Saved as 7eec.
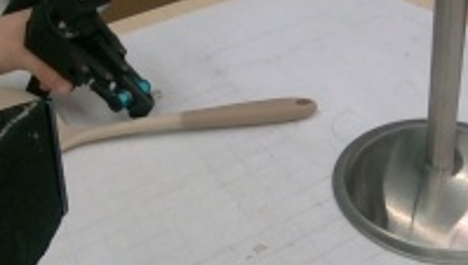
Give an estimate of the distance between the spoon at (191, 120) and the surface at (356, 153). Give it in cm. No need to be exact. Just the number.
15
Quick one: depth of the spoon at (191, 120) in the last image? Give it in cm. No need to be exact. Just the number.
46
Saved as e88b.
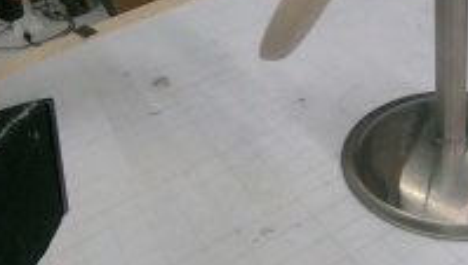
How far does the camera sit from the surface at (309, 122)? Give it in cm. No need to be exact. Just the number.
41
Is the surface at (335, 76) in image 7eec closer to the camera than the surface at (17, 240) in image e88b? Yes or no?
no
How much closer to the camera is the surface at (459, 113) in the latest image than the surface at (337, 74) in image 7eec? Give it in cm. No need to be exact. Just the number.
18
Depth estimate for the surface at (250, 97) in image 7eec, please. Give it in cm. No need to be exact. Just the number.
50
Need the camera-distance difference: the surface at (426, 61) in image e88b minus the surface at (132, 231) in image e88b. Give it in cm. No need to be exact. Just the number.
8
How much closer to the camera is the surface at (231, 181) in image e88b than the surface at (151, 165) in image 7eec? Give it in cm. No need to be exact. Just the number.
6
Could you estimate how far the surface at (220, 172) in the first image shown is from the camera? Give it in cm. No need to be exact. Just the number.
41
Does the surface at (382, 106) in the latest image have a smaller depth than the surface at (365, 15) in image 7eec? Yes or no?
yes
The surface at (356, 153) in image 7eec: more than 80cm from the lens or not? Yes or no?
no
